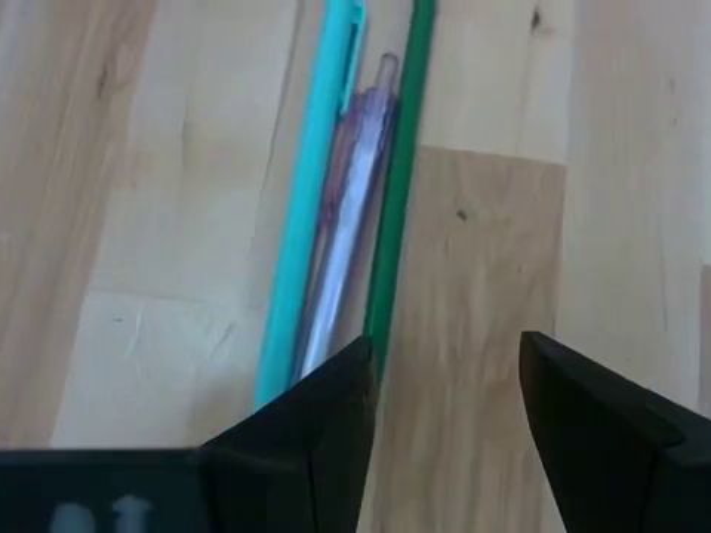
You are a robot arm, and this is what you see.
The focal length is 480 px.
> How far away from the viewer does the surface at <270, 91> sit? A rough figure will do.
15 centimetres.
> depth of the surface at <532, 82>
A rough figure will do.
Around 15 centimetres.
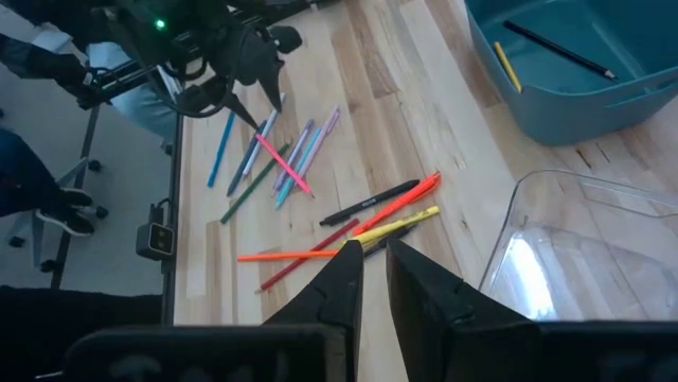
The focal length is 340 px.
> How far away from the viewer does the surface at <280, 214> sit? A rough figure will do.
50 centimetres.
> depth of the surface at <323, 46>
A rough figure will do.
Around 63 centimetres.
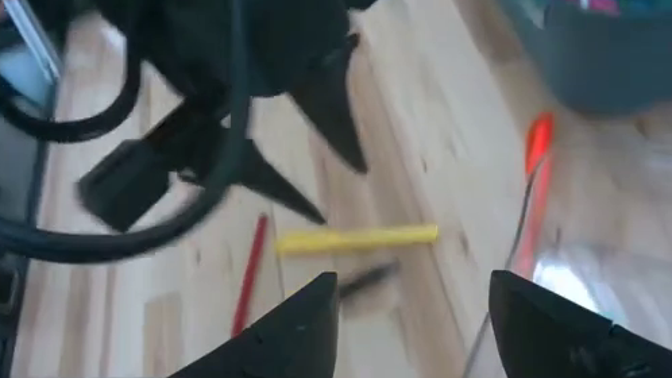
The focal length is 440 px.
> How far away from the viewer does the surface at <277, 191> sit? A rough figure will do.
22 centimetres.
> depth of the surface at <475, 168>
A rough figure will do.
Around 34 centimetres.
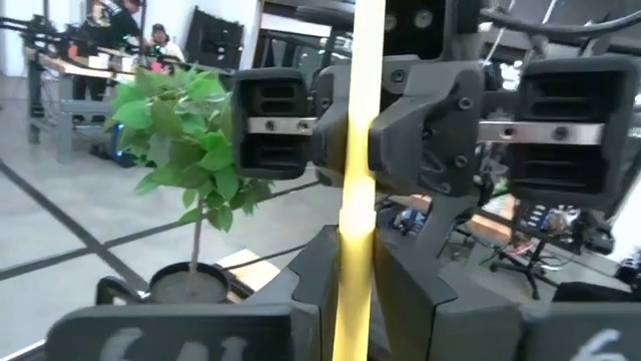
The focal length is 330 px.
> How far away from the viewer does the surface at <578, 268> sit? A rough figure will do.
293 centimetres.
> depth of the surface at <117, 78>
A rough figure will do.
Around 264 centimetres.
